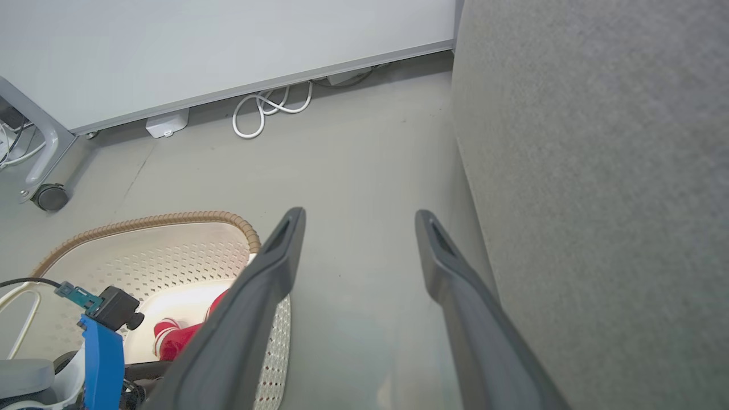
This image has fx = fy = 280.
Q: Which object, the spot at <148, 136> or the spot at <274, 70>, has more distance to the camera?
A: My answer is the spot at <148, 136>.
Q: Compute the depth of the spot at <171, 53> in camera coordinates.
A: The depth is 20.7 in.
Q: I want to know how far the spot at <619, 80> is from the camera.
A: The spot at <619, 80> sits about 4.0 in away.
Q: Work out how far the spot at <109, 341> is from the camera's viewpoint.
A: That's 9.0 in.
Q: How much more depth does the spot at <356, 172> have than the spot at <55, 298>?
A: 7.8 in.
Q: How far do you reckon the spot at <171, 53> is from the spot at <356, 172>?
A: Estimated: 16.9 in.
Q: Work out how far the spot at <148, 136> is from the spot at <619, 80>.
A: Roughly 35.0 in in a straight line.
